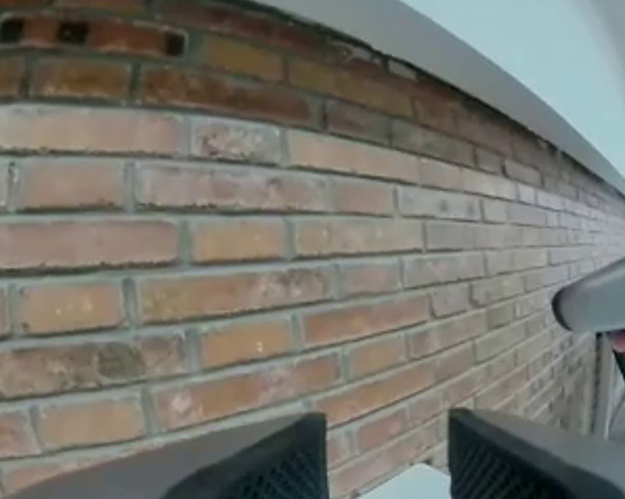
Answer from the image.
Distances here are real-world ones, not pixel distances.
How distant is pixel <496, 481> from pixel <223, 72>? Tell me briefly.
Somewhere around 435 millimeters.
Does pixel <223, 72> sit beyond the 800 millimeters mark from the camera? Yes or no?
No.
What's the distance to pixel <441, 45> from the camera position? Answer in a sentence.
It's 395 millimeters away.
Along the viewing direction, how far away is pixel <410, 63>? Tell me briefly.
Around 506 millimeters.
How much depth separates pixel <334, 491> from pixel <475, 66>? Answer in a sentence.
It's 58 millimeters deeper.
